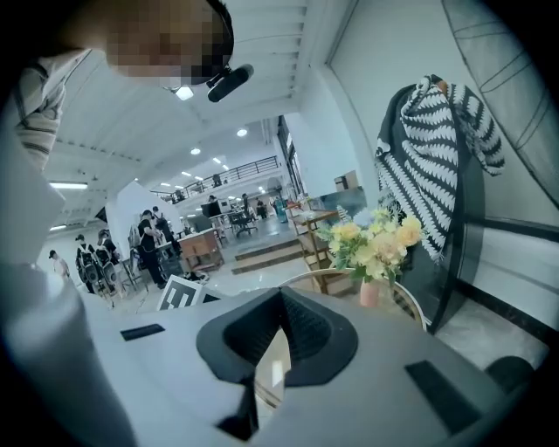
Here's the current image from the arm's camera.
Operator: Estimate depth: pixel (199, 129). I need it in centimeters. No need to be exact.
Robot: 203 centimeters
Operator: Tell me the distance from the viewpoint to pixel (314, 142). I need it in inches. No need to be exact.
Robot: 84 inches
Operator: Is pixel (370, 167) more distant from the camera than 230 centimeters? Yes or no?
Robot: no
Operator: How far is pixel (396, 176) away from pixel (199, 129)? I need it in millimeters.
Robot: 3097 millimeters
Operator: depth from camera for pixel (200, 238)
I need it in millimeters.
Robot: 2081 millimeters
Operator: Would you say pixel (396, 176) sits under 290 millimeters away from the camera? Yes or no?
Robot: no
